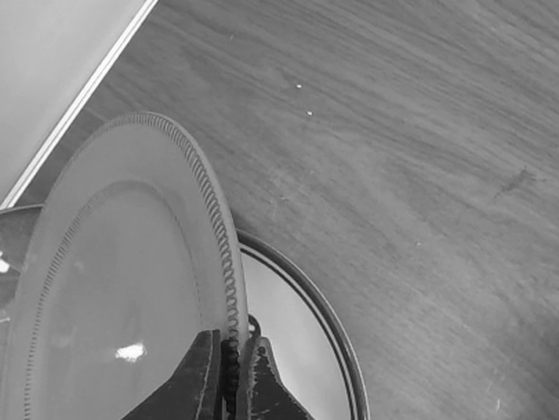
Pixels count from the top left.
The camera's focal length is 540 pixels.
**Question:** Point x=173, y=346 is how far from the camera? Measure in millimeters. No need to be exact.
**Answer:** 171

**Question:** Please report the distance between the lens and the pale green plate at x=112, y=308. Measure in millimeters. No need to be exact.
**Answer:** 201

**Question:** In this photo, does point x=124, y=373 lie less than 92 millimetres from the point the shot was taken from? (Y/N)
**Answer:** N

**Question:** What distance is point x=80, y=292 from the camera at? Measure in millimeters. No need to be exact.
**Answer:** 220

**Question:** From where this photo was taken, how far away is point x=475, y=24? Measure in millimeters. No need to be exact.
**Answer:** 319

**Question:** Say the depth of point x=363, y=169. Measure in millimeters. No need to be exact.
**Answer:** 313

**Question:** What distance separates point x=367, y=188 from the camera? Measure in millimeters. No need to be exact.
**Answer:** 311

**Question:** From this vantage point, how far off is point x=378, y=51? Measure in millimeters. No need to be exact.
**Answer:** 321

